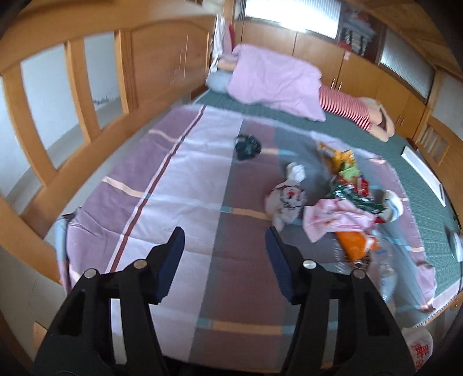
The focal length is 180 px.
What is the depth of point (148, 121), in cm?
48.0
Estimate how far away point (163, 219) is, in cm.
29.8
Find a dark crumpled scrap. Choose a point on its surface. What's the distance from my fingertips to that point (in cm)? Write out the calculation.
Where the fingertips would meet: at (223, 232), depth: about 13.1 cm
Dark crumpled scrap: at (246, 146), depth: about 39.8 cm
Forward = object depth - fingertip depth = 39.8 - 13.1 = 26.7 cm
Right of the fingertips: about 5.1 cm
Down from the fingertips: about -12.5 cm
Distance = sqrt(forward^2 + right^2 + down^2) = sqrt(26.7^2 + 5.1^2 + (-12.5)^2) = 29.9 cm
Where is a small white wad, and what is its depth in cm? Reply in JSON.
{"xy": [295, 171], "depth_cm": 37.3}
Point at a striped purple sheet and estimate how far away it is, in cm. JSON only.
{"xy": [185, 173], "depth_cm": 38.1}
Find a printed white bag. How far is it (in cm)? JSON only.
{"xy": [286, 202], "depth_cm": 29.7}
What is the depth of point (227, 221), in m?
0.309
